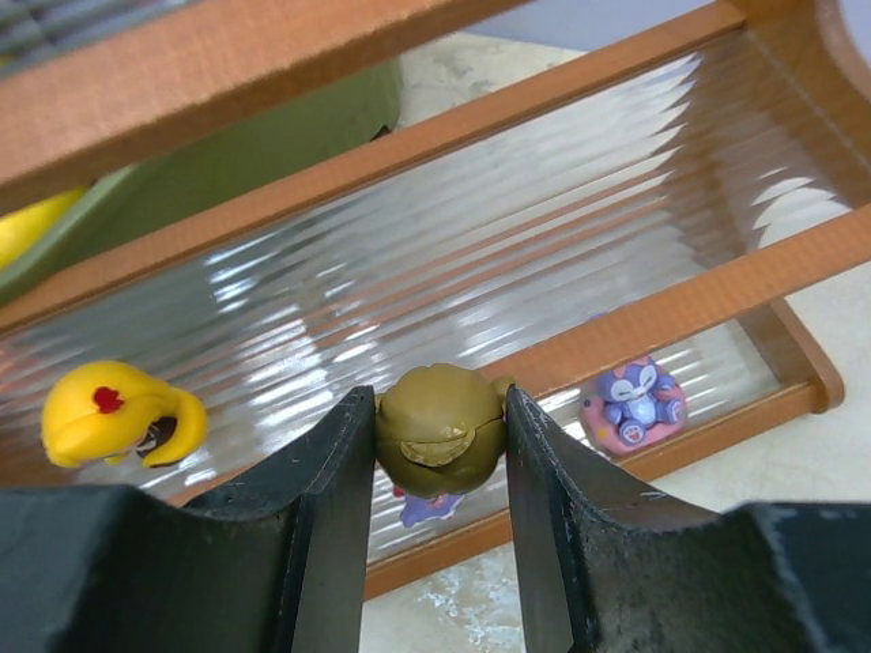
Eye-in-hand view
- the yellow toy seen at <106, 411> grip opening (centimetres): 3
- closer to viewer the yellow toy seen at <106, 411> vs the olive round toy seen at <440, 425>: olive round toy
